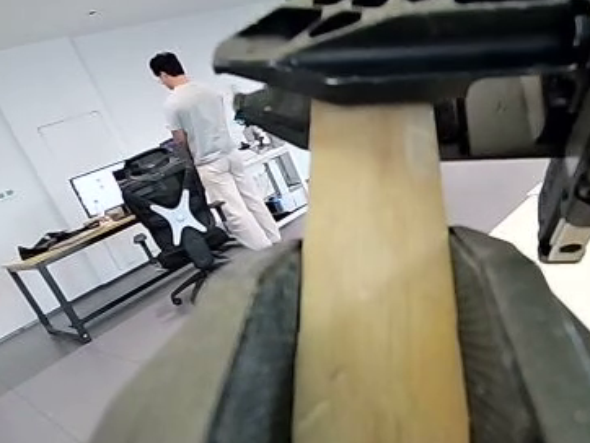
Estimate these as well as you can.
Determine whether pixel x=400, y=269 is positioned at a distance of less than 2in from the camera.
no
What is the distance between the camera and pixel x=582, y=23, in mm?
93mm
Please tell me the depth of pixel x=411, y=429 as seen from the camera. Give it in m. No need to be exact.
0.07m
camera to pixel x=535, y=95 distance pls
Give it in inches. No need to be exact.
5in
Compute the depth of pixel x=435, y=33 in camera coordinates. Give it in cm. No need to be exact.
9cm
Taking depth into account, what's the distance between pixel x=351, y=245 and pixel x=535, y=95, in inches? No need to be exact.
3in
